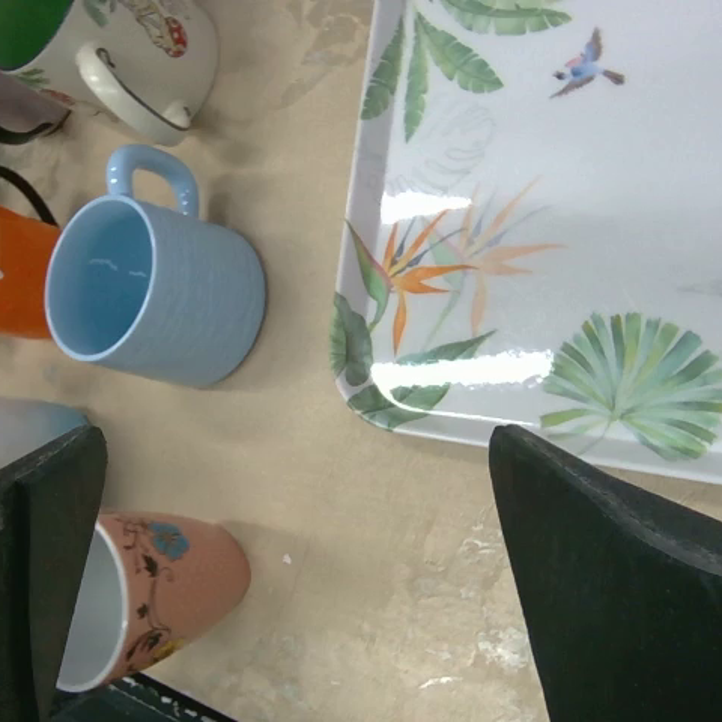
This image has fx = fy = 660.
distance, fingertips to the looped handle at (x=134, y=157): 27.5 cm
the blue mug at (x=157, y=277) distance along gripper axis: 15.6 cm
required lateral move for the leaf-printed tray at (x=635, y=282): Right
